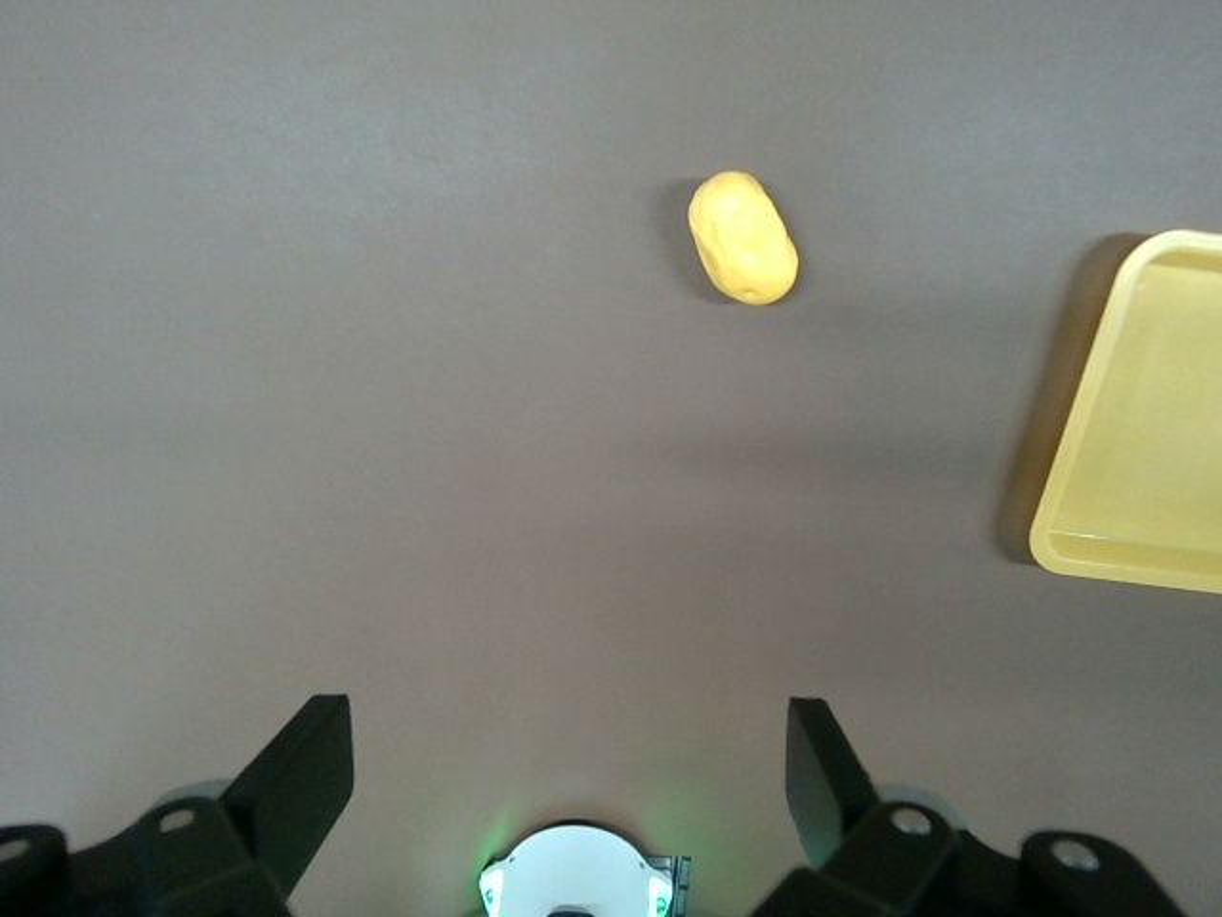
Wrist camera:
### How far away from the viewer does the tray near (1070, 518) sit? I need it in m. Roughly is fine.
0.58

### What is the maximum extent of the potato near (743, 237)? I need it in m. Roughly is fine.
0.09

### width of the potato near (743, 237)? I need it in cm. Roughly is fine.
6

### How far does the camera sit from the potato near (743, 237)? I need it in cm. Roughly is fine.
47

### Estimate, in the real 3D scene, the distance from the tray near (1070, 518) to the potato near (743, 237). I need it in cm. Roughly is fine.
35

